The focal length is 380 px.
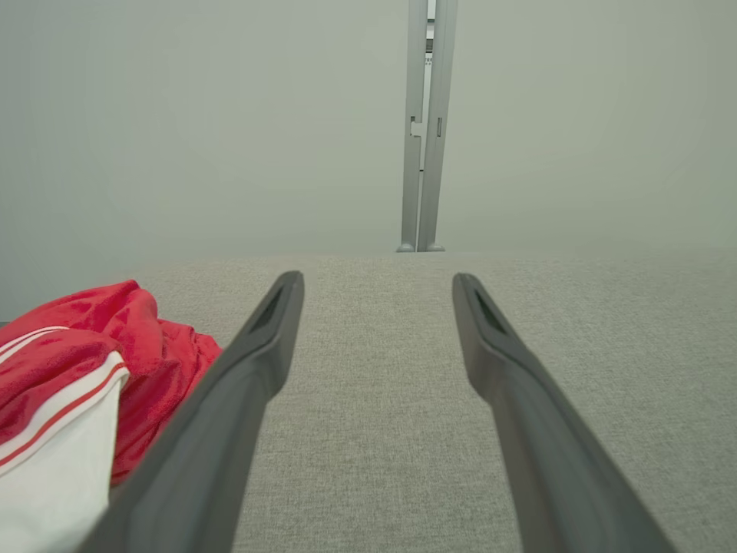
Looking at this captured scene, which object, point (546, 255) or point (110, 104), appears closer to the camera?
point (546, 255)

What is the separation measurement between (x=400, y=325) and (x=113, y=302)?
0.225 metres

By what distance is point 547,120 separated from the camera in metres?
0.707

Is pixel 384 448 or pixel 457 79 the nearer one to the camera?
pixel 384 448

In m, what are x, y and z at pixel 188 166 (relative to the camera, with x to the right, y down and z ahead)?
(-0.349, -0.214, 0.712)

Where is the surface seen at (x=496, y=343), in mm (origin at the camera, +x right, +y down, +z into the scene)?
(27, 14, 79)

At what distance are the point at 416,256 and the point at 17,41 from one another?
2.522ft

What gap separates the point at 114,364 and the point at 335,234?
0.626m

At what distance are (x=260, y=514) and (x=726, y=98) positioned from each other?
1.030m

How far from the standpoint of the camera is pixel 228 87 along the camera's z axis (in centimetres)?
65.1

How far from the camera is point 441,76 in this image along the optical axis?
2.175ft

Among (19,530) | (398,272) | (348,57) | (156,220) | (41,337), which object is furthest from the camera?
(156,220)

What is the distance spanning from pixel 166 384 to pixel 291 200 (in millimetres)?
575

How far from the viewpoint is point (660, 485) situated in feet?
0.701

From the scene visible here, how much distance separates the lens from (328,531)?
0.196 m

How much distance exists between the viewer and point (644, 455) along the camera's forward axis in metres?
0.228

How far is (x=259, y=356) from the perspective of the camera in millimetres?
77

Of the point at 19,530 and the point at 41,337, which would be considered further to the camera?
the point at 41,337

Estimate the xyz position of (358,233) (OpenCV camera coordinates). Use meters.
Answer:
(-0.023, -0.092, 0.802)

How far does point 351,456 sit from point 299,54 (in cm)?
64.8

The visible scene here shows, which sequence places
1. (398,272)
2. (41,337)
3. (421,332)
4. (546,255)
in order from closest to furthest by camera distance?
(41,337)
(421,332)
(398,272)
(546,255)

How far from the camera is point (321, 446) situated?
0.774 ft

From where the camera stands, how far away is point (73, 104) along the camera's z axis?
0.642m
